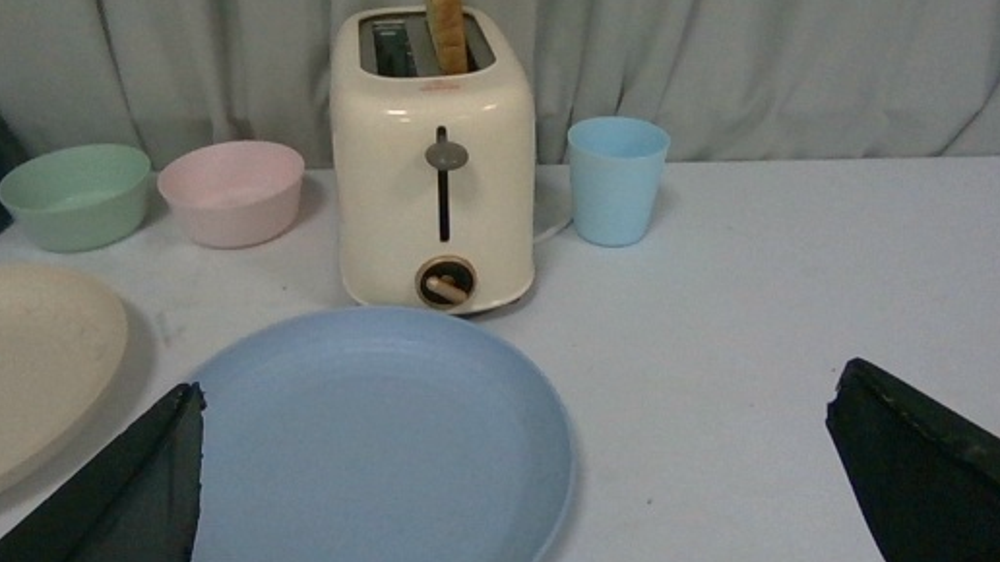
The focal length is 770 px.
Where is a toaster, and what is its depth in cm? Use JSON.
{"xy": [433, 148], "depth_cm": 44.4}
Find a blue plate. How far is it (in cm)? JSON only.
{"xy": [390, 468], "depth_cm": 41.4}
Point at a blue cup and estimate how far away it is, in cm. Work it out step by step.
Pixel: (601, 219)
Edge pixels: (619, 117), (619, 245)
Span in the image = 245 − 117 = 128 px
Actual span ≈ 10.3 cm
Distance = focal length × actual span / span in the image = 770 × 10.3 / 128 = 62.0 cm
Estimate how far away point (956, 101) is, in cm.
69.1
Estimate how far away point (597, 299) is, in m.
0.551
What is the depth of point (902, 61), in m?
0.663
